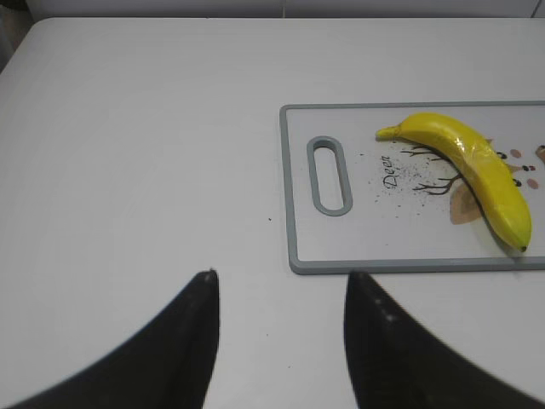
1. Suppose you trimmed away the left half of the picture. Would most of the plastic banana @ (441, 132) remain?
Yes
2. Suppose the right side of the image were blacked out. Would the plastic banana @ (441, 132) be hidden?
Yes
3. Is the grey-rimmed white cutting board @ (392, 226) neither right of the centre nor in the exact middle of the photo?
No
